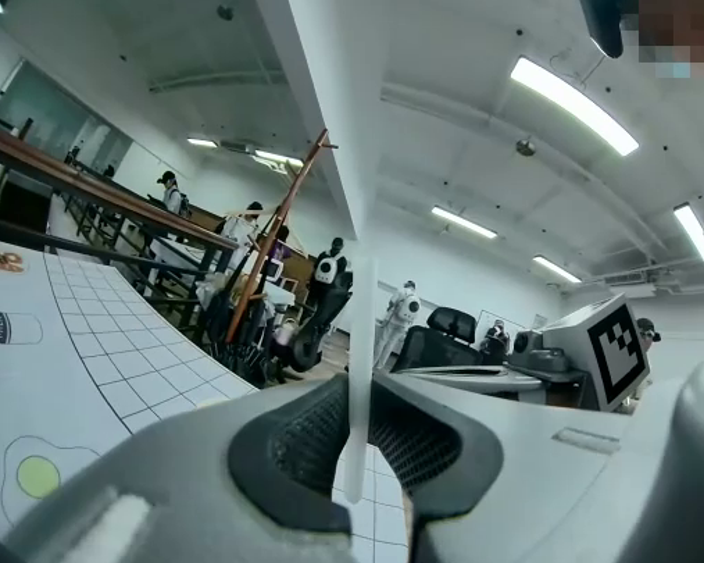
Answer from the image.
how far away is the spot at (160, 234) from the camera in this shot 155.4 centimeters
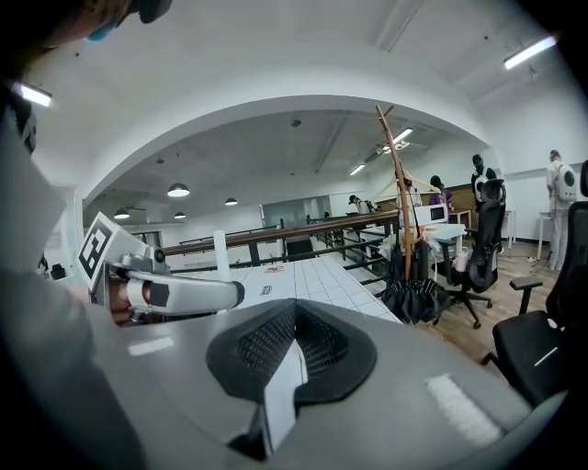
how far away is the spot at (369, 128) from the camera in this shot 314.6 centimeters
